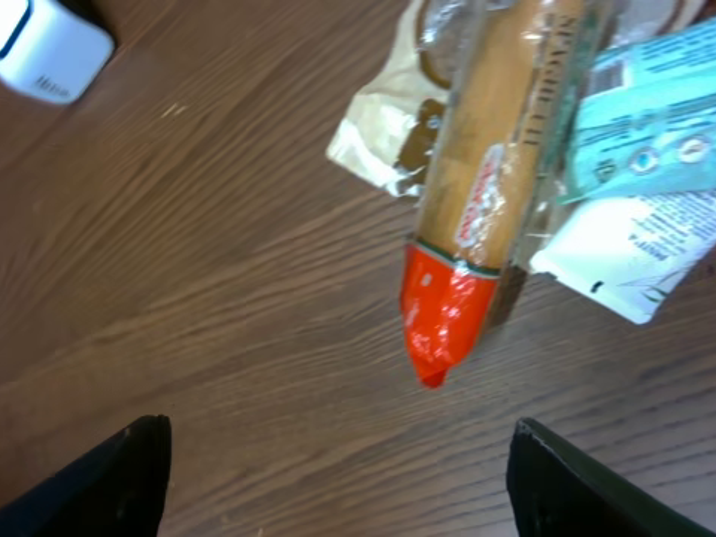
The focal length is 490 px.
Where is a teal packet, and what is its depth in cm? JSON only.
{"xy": [697, 117], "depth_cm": 20.7}
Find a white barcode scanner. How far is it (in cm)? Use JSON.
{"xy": [35, 38], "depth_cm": 39.9}
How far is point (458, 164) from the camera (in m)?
0.245
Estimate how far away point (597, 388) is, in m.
0.288
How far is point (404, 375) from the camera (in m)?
0.340
